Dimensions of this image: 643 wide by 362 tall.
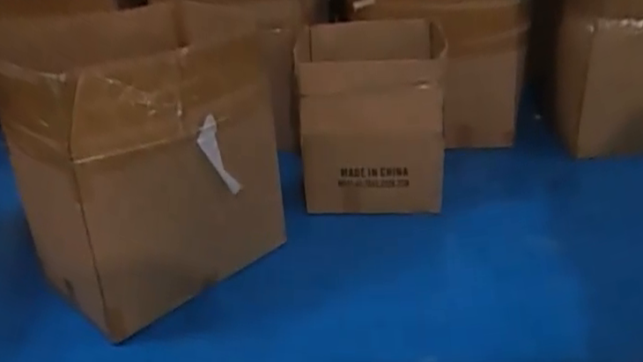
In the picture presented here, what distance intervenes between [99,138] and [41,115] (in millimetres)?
150

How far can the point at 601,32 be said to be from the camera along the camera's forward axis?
212.9 cm

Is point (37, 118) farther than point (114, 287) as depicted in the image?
No

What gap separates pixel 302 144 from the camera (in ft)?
6.080

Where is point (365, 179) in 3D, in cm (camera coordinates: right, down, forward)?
(13.3, -0.6, 196.2)

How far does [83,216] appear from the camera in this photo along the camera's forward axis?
1375 millimetres

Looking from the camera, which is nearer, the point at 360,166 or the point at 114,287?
the point at 114,287

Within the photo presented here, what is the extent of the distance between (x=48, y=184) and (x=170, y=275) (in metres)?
0.351

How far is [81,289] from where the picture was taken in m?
1.529

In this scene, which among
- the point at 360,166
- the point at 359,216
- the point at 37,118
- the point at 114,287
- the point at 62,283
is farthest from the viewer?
the point at 359,216

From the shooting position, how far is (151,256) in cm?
148.8

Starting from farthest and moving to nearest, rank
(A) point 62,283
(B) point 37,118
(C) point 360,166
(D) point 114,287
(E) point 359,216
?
(E) point 359,216
(C) point 360,166
(A) point 62,283
(D) point 114,287
(B) point 37,118

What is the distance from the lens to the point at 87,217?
1390mm

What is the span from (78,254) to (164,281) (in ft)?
0.673

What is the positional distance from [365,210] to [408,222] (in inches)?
5.62

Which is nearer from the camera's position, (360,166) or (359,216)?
(360,166)

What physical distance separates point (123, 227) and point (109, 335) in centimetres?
27.5

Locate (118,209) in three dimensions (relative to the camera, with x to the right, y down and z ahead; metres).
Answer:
(-0.455, 0.063, 1.420)

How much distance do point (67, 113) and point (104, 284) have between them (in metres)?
0.418

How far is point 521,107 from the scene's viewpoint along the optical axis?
2.757 meters

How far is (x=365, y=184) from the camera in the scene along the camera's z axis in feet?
6.555

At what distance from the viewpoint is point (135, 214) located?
144.6cm

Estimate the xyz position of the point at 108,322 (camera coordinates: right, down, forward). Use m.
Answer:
(-0.501, 0.334, 1.499)
